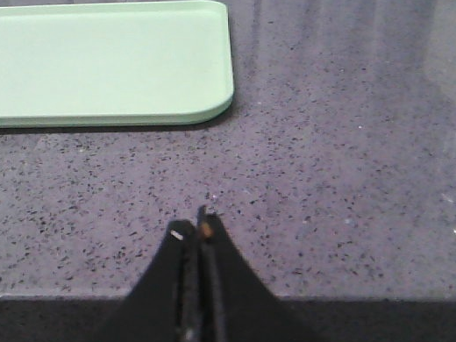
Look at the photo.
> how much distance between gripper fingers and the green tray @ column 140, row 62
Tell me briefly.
I'd put it at 28.1 centimetres.
